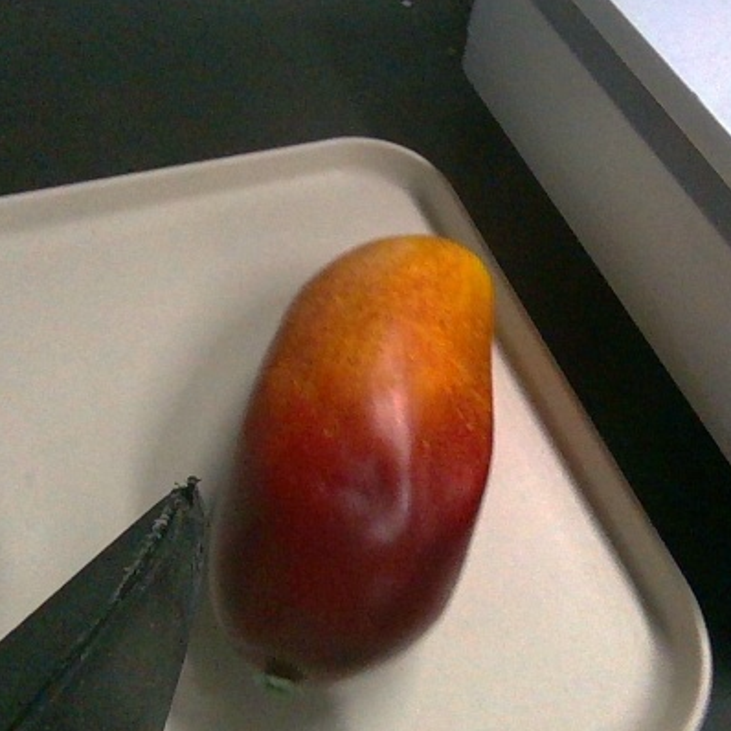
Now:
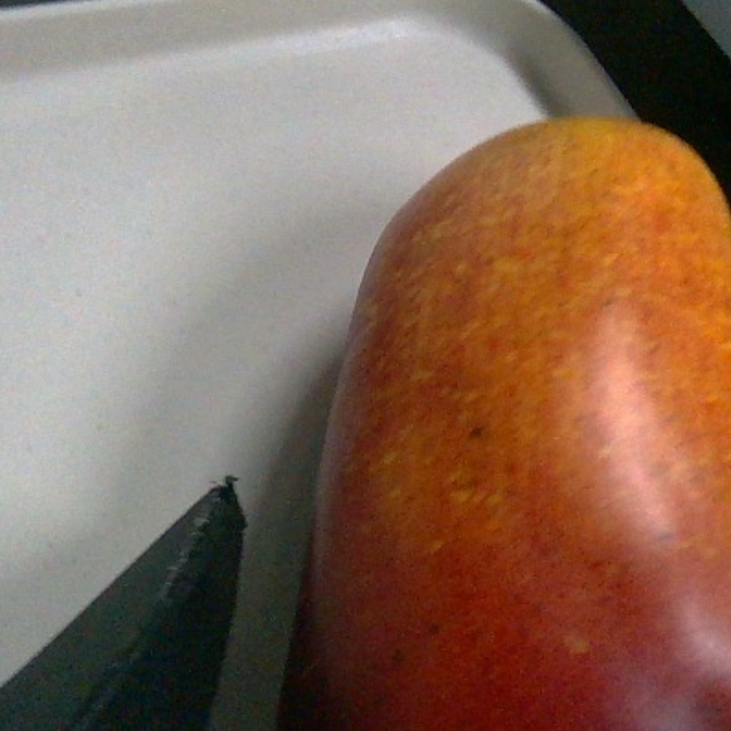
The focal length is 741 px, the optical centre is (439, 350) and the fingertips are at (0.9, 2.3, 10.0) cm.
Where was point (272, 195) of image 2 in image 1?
[257, 274]
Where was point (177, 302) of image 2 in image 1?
[198, 333]
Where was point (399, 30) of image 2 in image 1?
[343, 177]
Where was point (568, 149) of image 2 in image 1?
[386, 250]
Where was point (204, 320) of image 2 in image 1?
[217, 341]
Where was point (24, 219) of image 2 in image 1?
[109, 294]
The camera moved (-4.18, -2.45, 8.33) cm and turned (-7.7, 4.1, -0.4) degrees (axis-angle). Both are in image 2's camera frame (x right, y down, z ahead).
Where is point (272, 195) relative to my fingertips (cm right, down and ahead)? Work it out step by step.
Same point in image 1: (257, 274)
Lens distortion: small
Corrected for the turn = (257, 274) rotated by (7.7, -4.1, 0.4) degrees = (195, 167)
Parallax in x = 195 − 272 = -77 px
Pixels from centre = 195 − 439 = -244 px
Depth = (focal length × move right − pixels from centre × move ahead) ÷ parallax = (741 × (-4.18) − (-244) × 8.33) ÷ (-77) = (-3097.38 − (-2032.52)) ÷ (-77) = -1064.86 ÷ (-77) = 13.8 cm
Right of the camera = (x − centre x) × depth ÷ focal length = (272 − 439) × 13.8 ÷ 741 = -3.1 cm
Down from the camera = (y − centre y) × depth ÷ focal length = (195 − 350) × 13.8 ÷ 741 = -2.9 cm
Offset = (right, down, depth) − fingertips = (-3.1, -2.9, 13.8) − (0.9, 2.3, 10.0) = (-4.0, -5.2, 3.8) cm
Between the fingers? no
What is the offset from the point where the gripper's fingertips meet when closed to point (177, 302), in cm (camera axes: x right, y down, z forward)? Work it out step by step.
Same point in image 1: (198, 333)
Lens distortion: small
Corrected for the turn = (198, 333) rotated by (7.7, -4.1, 0.4) degrees = (135, 229)
Parallax in y = 229 − 302 = -73 px
Pixels from centre = 229 − 350 = -121 px
Depth = (focal length × move down − pixels from centre × move ahead) ÷ parallax = (741 × (-2.45) − (-121) × 8.33) ÷ (-73) = (-1815.45 − (-1007.93)) ÷ (-73) = -807.52 ÷ (-73) = 11.1 cm
Right of the camera = (x − centre x) × depth ÷ focal length = (177 − 439) × 11.1 ÷ 741 = -3.9 cm
Down from the camera = (y − centre y) × depth ÷ focal length = (302 − 350) × 11.1 ÷ 741 = -0.7 cm
Offset = (right, down, depth) − fingertips = (-3.9, -0.7, 11.1) − (0.9, 2.3, 10.0) = (-4.8, -3.0, 1.1) cm
Between the fingers? no
